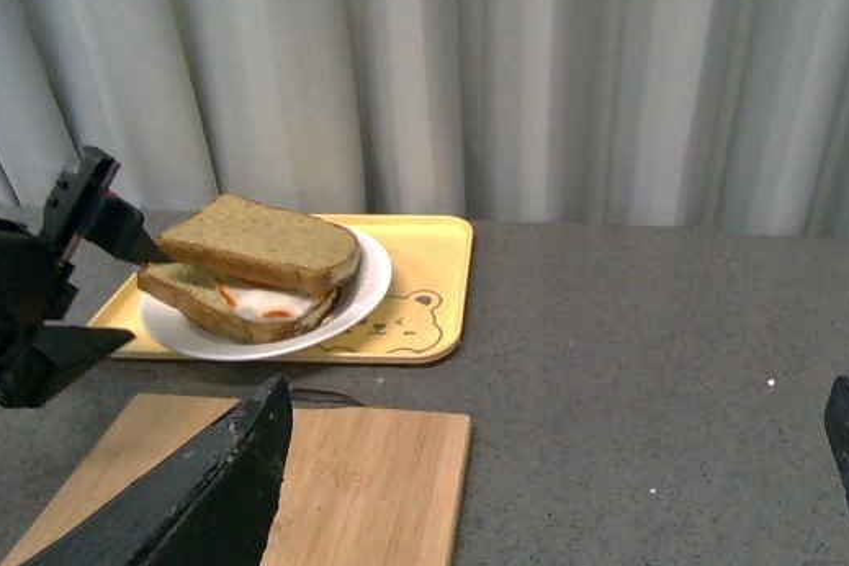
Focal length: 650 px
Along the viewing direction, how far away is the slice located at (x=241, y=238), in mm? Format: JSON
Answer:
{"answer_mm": 513}
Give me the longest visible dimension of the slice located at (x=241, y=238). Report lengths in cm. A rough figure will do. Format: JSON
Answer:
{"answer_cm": 14}
